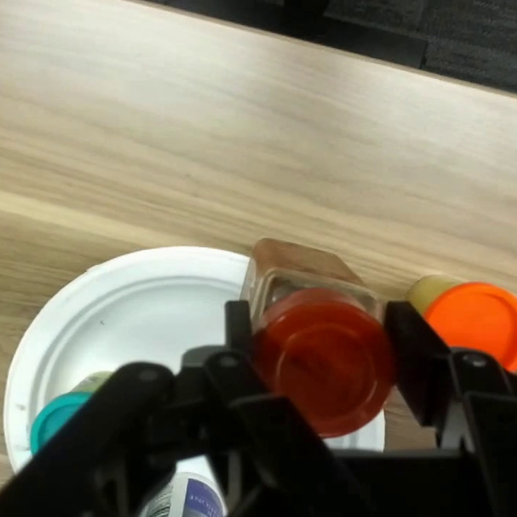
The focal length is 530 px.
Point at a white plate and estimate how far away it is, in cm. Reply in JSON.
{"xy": [137, 311], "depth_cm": 30.8}
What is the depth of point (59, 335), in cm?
29.6
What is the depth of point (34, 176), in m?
0.301
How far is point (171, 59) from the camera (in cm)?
28.7
